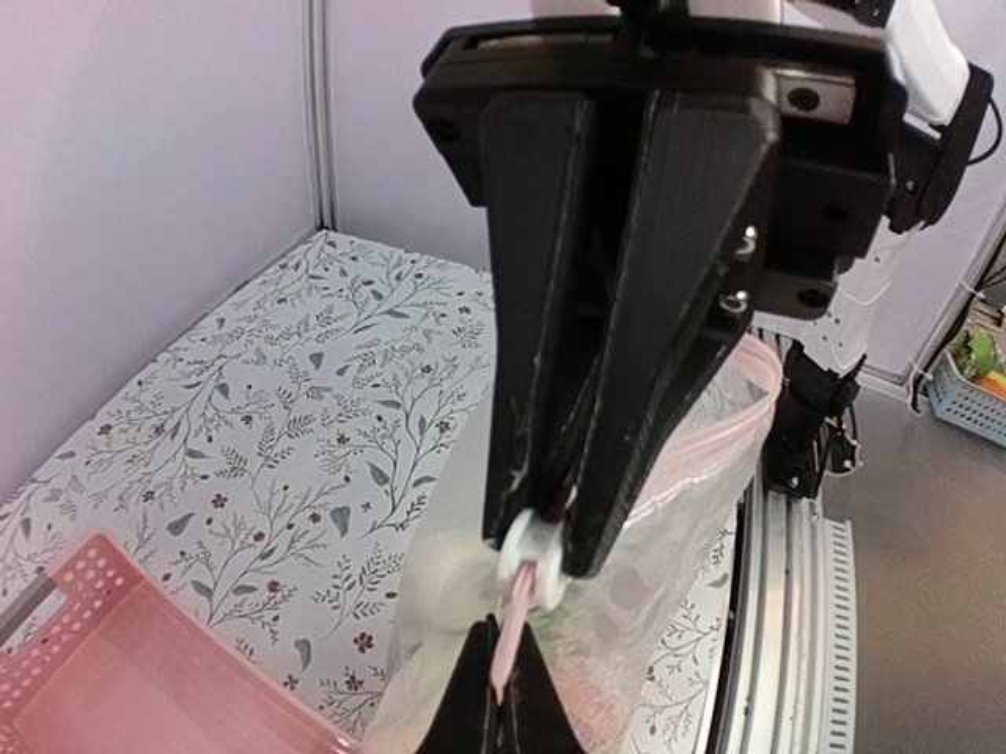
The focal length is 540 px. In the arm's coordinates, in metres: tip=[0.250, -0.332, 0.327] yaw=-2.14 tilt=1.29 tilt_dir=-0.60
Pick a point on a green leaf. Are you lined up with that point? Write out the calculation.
Green leaf: pixel (340, 514)
Going straight down, the gripper lands at: (499, 640)
Gap right in the picture ~ -0.116 m
Gap up in the picture ~ 0.224 m
Picture right, in the arm's axes = (cos(yaw), sin(yaw)) = (cos(-2.14), sin(-2.14)) = (-0.539, -0.842)
Picture up, in the arm's axes = (-sin(yaw), cos(yaw)) = (0.842, -0.539)
Move = gap right * picture right + gap up * picture up = -0.116 * (-0.539, -0.842) + 0.224 * (0.842, -0.539) = (0.251, -0.023) m
Goal = tip + move = (0.250, -0.332) + (0.251, -0.023) = (0.501, -0.355) m
Length of the move = sqrt(0.251**2 + (-0.023)**2) = 0.252 m
Lined up (within 0.02 m)? 0.252 >= 0.02, so no
